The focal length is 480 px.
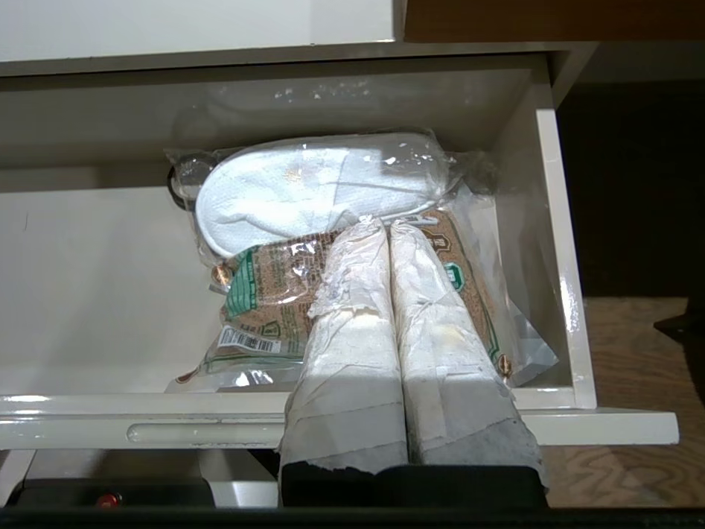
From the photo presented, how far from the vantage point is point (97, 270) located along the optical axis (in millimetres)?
545

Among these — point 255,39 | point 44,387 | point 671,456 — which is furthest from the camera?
point 671,456

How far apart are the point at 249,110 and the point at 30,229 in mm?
317

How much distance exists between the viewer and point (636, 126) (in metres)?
0.977

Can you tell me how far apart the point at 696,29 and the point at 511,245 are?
22.2 centimetres

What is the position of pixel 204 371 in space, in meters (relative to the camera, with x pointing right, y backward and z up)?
(-0.118, -0.380, -0.085)

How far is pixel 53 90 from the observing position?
16.15 inches

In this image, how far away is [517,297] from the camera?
463mm

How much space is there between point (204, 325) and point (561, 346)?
35.9 centimetres

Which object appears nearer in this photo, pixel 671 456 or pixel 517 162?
pixel 517 162

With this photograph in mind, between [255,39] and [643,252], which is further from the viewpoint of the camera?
[643,252]

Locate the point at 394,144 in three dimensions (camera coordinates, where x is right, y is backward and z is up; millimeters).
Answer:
(44, -505, 125)

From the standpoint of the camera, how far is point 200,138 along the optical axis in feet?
1.687

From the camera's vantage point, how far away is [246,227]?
0.508m

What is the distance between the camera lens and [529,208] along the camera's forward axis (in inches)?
16.97

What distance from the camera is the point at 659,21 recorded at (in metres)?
0.341

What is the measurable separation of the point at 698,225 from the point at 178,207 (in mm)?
944

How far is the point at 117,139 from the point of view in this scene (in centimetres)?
50.8

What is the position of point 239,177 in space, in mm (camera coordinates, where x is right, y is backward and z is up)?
(-120, -506, 91)

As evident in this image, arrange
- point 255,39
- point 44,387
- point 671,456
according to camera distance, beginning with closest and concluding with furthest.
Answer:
point 255,39 → point 44,387 → point 671,456

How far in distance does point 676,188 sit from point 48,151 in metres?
1.063

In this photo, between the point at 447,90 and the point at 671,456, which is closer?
the point at 447,90

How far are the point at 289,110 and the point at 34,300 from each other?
14.35 inches
